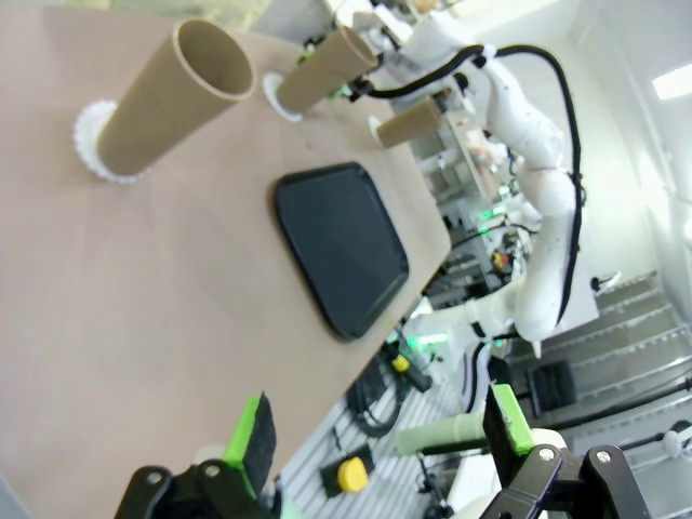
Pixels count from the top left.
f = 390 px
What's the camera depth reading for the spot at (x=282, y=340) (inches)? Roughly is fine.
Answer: 18
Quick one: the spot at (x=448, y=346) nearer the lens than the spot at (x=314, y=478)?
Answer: No.
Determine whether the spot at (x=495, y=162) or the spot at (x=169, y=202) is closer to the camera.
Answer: spot at (x=169, y=202)
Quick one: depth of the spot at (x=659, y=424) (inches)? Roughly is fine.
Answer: 106
